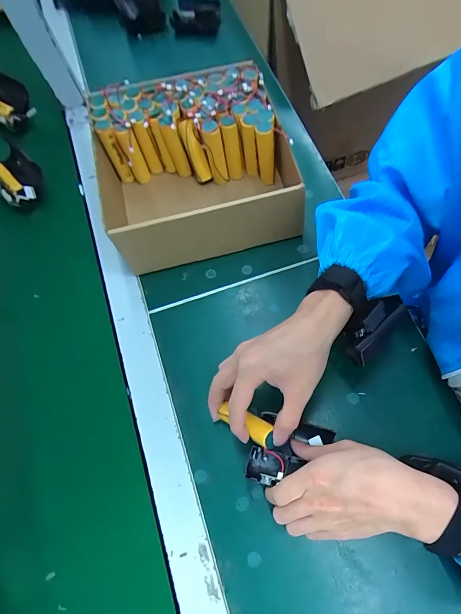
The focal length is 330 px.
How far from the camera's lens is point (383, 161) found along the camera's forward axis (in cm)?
32.9

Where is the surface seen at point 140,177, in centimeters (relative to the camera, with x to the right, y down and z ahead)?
(-12.0, -17.2, 55.8)

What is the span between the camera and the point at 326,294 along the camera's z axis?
0.983 feet

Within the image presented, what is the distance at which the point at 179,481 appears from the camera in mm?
321

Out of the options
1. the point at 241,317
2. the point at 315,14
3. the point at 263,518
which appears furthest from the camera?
the point at 315,14

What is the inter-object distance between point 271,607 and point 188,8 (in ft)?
3.111

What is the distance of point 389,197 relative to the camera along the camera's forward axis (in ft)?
1.050

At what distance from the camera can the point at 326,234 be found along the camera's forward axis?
0.342 meters

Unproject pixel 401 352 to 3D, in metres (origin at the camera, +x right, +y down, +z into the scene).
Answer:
(0.197, 0.054, 0.352)

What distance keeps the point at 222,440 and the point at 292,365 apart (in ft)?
0.429

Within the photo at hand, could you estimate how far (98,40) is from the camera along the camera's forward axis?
35.19 inches

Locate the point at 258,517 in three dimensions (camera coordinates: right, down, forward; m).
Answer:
(0.026, 0.209, 0.290)

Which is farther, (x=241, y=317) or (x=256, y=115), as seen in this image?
(x=256, y=115)

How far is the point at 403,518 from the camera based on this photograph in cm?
21.0

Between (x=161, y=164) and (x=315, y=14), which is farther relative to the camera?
(x=315, y=14)

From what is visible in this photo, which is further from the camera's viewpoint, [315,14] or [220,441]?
[315,14]

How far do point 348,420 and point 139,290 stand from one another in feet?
0.992

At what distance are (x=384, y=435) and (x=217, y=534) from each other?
199 mm

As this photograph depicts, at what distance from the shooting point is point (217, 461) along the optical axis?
0.327 m

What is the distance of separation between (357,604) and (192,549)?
0.531 ft

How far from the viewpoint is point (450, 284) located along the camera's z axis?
29.9cm

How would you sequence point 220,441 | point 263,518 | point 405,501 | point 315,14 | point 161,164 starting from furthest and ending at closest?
point 315,14 → point 161,164 → point 220,441 → point 263,518 → point 405,501

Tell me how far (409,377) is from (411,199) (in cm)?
18.1
